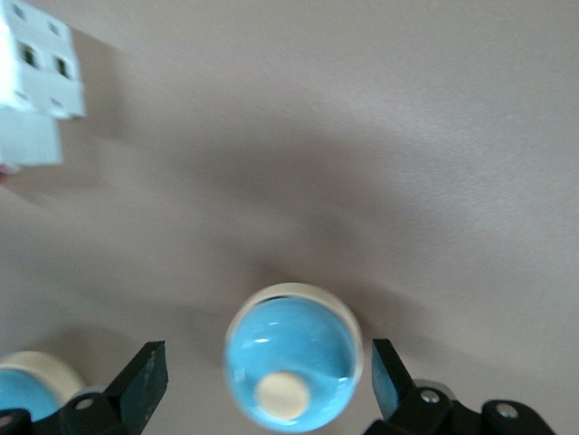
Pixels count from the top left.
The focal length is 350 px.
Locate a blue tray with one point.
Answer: I don't see any blue tray in this image.
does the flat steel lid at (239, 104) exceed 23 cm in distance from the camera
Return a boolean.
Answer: There isn't a flat steel lid in this view.
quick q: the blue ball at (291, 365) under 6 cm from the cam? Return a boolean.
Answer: false
